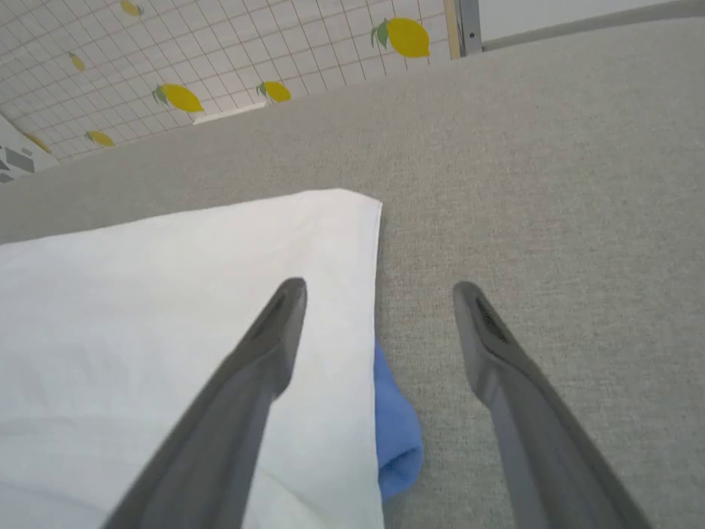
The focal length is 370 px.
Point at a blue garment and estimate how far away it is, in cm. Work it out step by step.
Position in the image: (395, 417)
Opposite edges: (376, 421), (418, 418)
Span in pixels = √((418 - 376)² + (421 - 418)²) = 42 px
Actual span ≈ 1.8 cm
Distance from the camera = focal length × actual span / span in pixels = 370 × 1.8 / 42 = 15.9 cm
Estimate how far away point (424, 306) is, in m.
0.20
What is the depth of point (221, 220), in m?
0.28
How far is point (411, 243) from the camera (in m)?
0.22
